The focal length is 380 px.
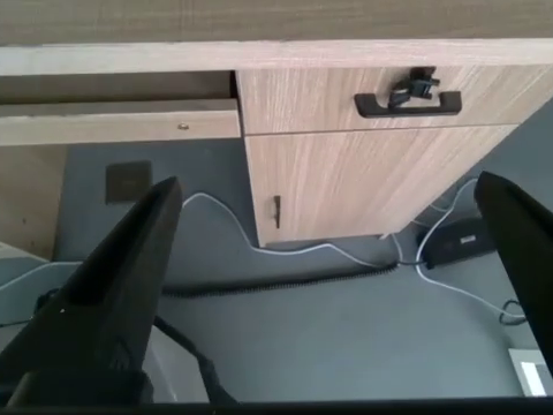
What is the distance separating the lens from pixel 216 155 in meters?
1.050

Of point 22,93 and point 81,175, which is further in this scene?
point 81,175

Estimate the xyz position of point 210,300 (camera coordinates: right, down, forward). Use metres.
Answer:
(-0.159, 0.223, 0.904)

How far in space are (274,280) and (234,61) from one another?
0.702 metres

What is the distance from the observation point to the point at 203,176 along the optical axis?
3.356 ft

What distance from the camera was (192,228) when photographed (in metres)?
0.970

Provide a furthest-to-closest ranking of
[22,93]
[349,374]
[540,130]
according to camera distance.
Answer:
[540,130]
[349,374]
[22,93]

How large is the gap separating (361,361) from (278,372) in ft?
0.640

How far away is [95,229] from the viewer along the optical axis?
96.2cm

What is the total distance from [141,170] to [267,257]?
41.8 cm

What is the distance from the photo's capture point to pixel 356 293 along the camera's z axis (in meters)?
0.917

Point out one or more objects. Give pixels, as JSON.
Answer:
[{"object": "drawer handle", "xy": [409, 110]}]

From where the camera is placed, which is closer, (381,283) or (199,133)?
(199,133)

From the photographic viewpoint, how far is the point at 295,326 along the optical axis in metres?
0.886

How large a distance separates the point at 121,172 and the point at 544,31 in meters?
0.970

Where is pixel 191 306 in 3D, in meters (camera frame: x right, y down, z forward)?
(-0.202, 0.235, 0.898)

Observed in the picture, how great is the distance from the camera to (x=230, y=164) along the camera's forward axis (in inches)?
40.97

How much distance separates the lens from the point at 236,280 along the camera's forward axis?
92.3 centimetres
